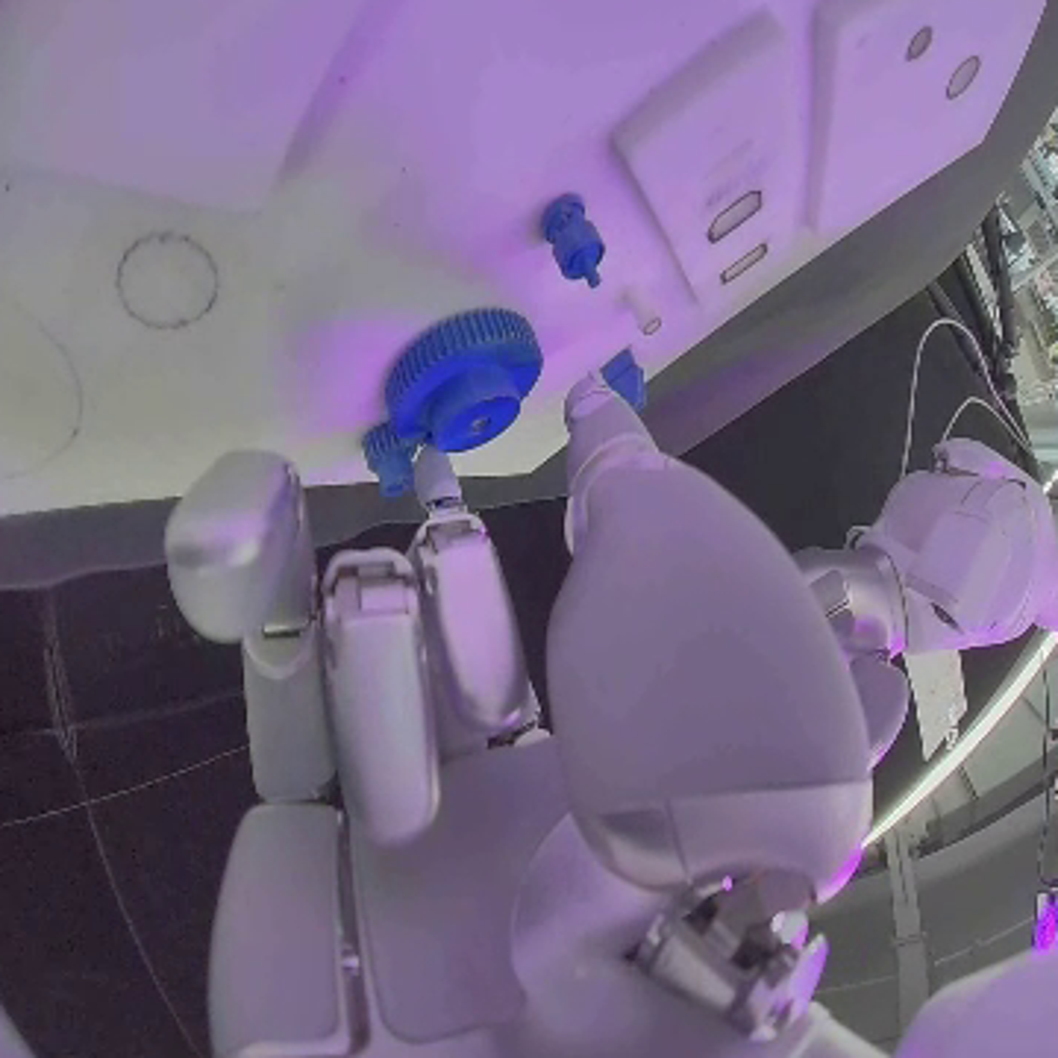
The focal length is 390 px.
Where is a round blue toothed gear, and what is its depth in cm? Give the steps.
Position in the image: (462, 383)
Endpoints: (406, 440), (524, 321)
Apparent size = sqrt((524 - 406)^2 + (440 - 321)^2) = 168 px
True size: about 5.6 cm
Distance from the camera = focal length * true size / apparent size = 390 * 5.6 / 168 = 13.0 cm
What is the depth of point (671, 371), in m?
0.27
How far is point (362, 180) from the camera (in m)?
0.07
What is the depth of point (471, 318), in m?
0.12
